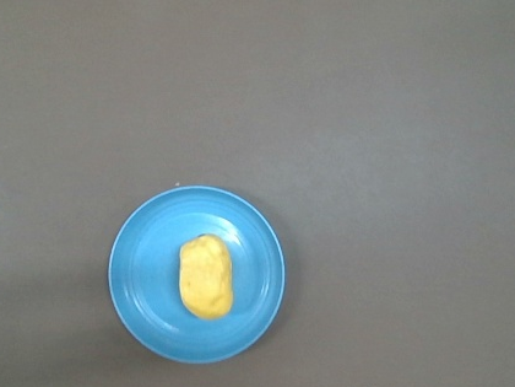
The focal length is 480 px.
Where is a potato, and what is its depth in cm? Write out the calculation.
Location: (205, 278)
Edge pixels: (206, 234), (206, 318)
Apparent span = 318 − 234 = 84 px
Physical span ≈ 9.1 cm
Depth = focal length × physical span ÷ apparent span = 480 × 9.1 ÷ 84 = 52.0 cm
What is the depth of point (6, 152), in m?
0.56
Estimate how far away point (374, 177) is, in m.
0.55
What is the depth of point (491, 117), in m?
0.54
